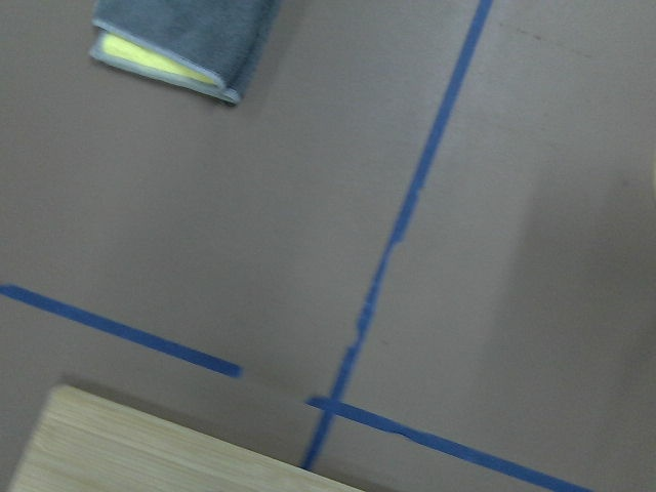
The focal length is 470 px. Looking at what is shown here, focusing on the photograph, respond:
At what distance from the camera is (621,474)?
1.159 feet

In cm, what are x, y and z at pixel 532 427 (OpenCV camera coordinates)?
(15.1, 13.7, 35.3)

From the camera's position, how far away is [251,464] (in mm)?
334

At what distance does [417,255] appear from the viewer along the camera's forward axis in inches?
14.12

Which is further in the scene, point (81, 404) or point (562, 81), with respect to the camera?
point (562, 81)

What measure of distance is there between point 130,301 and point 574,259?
33.6 cm

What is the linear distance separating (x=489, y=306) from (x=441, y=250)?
5.6cm

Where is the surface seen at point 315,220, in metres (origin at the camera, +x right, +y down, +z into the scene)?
(-0.011, -0.018, 0.358)

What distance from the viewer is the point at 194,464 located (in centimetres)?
33.2

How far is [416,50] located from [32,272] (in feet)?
1.099

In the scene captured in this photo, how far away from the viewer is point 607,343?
35.9 centimetres

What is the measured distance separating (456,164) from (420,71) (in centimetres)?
7.8

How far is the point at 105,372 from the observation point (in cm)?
34.6

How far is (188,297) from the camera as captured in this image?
35.1 centimetres

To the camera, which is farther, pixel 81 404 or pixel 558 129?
pixel 558 129

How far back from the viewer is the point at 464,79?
37.0cm

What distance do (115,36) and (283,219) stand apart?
185 mm

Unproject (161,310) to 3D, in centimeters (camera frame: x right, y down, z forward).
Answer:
(-12.4, 4.8, 35.0)

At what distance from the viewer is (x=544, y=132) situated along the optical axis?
369 millimetres

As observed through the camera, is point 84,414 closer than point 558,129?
Yes

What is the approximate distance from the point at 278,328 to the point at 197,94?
7.38 inches
